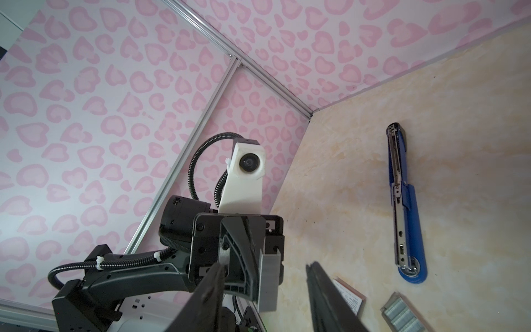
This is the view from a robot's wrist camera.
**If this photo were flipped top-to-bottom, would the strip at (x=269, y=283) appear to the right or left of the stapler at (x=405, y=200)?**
left

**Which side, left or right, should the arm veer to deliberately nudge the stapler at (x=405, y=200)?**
right

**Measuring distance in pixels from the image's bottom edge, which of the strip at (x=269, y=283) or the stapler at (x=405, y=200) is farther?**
the stapler

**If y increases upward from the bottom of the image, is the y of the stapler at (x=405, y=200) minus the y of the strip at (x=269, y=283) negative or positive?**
positive

